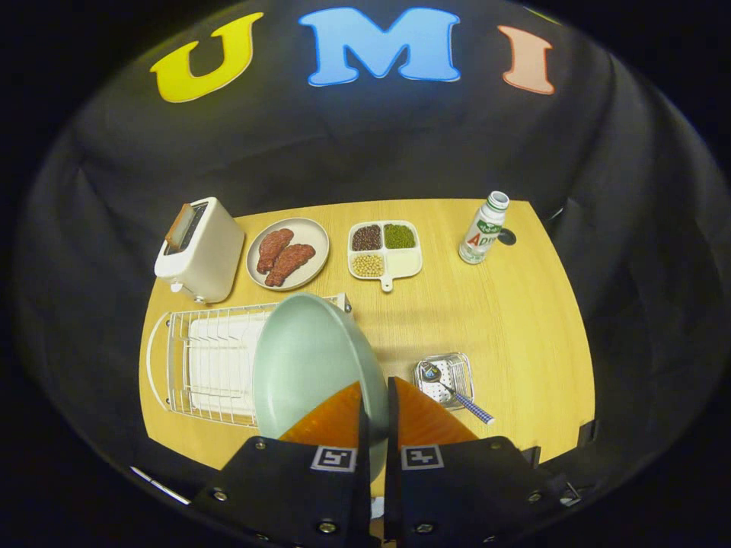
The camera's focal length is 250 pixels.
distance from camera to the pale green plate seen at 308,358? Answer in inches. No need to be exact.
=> 9 inches
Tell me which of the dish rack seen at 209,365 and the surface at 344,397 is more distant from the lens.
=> the dish rack seen at 209,365
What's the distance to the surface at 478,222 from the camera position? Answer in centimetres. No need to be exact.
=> 41 centimetres
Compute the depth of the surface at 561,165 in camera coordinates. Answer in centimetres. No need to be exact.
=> 55 centimetres
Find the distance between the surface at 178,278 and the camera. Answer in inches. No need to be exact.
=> 15 inches
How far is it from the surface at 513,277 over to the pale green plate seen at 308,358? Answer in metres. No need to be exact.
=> 0.47 metres
